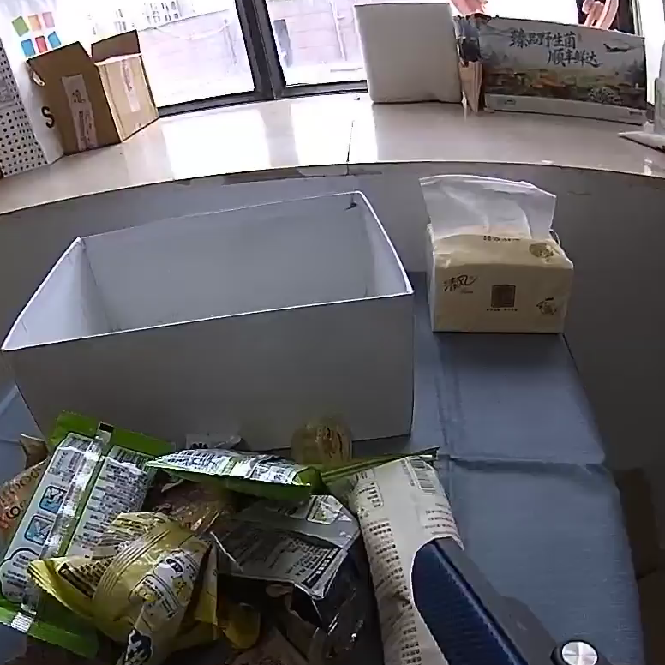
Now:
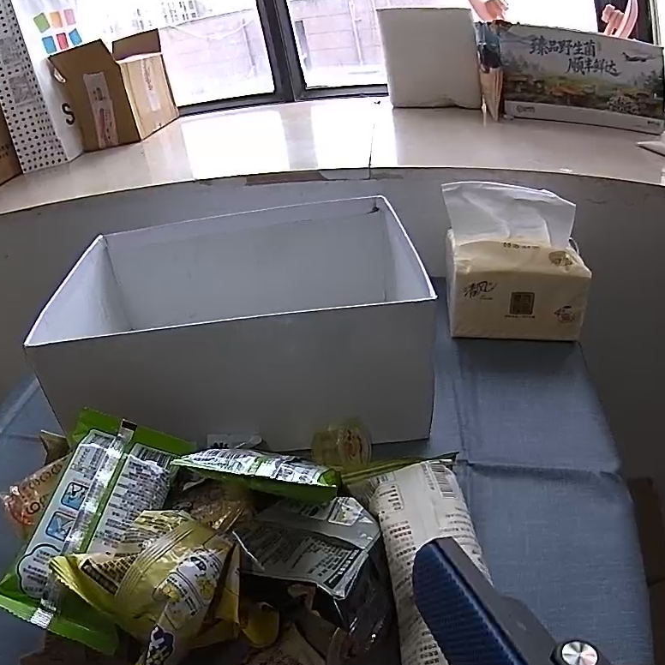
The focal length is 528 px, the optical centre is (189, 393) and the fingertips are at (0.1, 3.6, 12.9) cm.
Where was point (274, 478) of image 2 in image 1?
[247, 478]
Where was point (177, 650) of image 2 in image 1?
[157, 653]
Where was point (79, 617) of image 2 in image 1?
[59, 621]
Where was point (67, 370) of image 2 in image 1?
[45, 373]
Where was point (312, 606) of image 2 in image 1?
[291, 606]
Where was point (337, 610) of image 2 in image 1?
[315, 610]
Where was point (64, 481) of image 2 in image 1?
[42, 485]
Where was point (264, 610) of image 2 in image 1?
[245, 611]
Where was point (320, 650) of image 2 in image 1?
[302, 650]
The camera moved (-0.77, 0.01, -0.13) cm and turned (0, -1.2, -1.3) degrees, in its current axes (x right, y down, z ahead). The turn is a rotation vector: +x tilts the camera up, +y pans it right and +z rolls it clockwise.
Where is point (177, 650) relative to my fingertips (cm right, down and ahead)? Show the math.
In image 1: (157, 653)
Lens distortion: too large to triangulate
Depth by eye: about 22.8 cm
Right of the camera: about -0.5 cm
Down from the camera: about 12.2 cm
From the fingertips = (right, down, depth) - fingertips = (-0.5, 12.2, 22.8) - (0.1, 3.6, 12.9) = (-0.6, 8.6, 9.9) cm
Between the fingers? no
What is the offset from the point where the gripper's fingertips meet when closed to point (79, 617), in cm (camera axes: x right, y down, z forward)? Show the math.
In image 1: (59, 621)
Lens distortion: too large to triangulate
Depth by eye: about 27.0 cm
Right of the camera: about -6.1 cm
Down from the camera: about 12.5 cm
From the fingertips = (right, down, depth) - fingertips = (-6.1, 12.5, 27.0) - (0.1, 3.6, 12.9) = (-6.2, 8.9, 14.1) cm
Between the fingers? no
